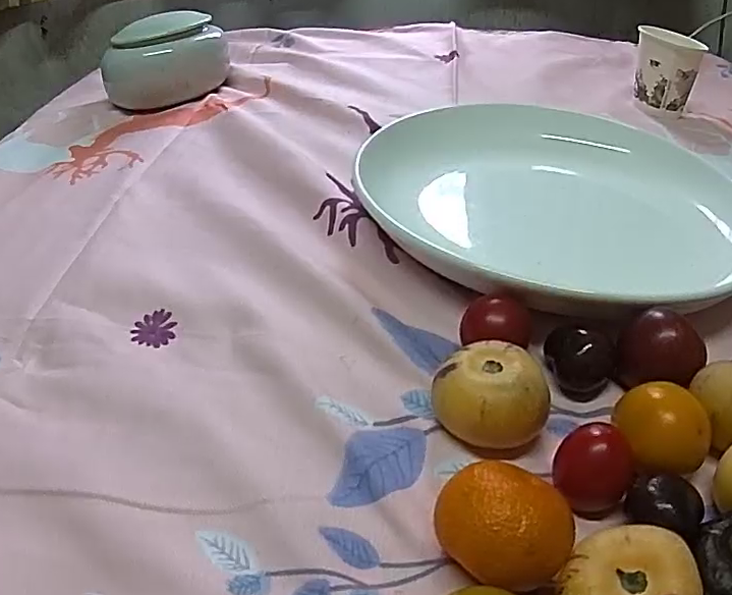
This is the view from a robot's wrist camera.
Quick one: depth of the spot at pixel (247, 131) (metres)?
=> 0.502 metres
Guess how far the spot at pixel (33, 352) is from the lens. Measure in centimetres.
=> 29.4 centimetres
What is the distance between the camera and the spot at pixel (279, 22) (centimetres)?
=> 123.2 centimetres
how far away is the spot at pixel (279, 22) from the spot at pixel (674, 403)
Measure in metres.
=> 1.233 metres
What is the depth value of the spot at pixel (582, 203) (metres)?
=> 0.389 metres
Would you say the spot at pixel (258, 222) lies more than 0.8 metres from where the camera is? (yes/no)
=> No
